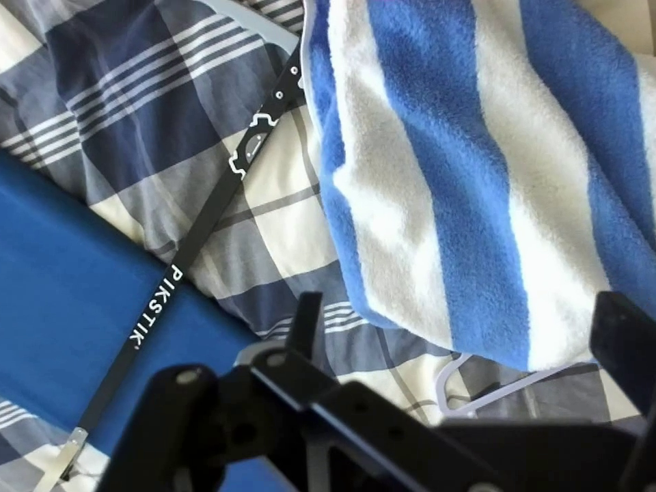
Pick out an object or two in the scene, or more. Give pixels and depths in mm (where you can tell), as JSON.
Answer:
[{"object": "towel", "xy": [471, 171]}, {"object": "black PIKSTIK reacher", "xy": [198, 225], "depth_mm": 548}, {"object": "white hanger", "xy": [506, 393]}]

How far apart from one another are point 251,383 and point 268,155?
408 mm

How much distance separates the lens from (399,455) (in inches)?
3.11

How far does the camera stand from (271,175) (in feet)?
1.68

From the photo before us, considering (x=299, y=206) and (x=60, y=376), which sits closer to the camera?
(x=299, y=206)

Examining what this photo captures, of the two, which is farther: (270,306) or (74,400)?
(74,400)

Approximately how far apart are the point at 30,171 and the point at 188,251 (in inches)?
7.17

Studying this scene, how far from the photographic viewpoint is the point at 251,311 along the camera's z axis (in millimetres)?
599

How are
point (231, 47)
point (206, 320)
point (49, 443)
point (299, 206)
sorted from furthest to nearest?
point (49, 443) > point (206, 320) > point (299, 206) > point (231, 47)

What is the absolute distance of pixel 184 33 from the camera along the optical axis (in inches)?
17.74

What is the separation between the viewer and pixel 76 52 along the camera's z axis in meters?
0.48

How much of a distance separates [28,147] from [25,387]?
0.33 meters

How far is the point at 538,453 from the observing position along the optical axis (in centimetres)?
8.6

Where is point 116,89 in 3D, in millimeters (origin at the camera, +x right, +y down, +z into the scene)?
(-199, -148, 492)

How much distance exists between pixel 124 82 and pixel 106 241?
178mm

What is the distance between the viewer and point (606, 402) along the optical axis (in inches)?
22.32

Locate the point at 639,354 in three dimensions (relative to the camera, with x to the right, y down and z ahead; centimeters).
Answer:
(8.0, 2.8, 12.4)

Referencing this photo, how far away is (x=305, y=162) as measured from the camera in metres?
0.49
